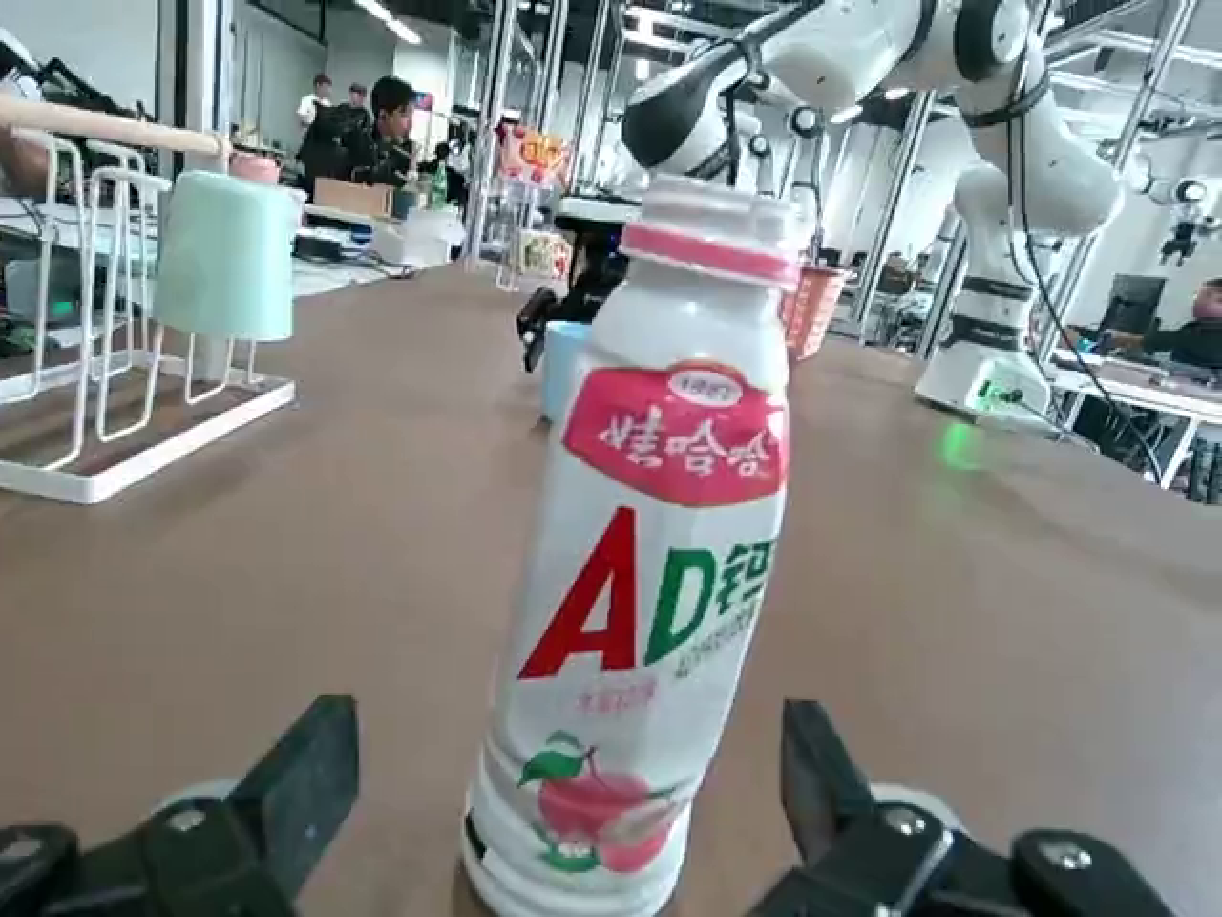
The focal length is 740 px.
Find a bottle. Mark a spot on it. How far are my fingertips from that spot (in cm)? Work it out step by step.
Where the fingertips would meet: at (575, 709), depth ≈ 15.6 cm
Bottle: at (640, 575), depth ≈ 16.3 cm
Ahead = object depth - fingertip depth = 16.3 - 15.6 = 0.7 cm
Right of the fingertips ≈ 1.4 cm
Down from the fingertips ≈ -2.7 cm
Total distance = √(ahead² + right² + down²) = √(0.7² + 1.4² + (-2.7)²) = 3.1 cm
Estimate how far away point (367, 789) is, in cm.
23.7
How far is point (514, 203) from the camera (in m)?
1.535
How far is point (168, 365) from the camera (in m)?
0.562
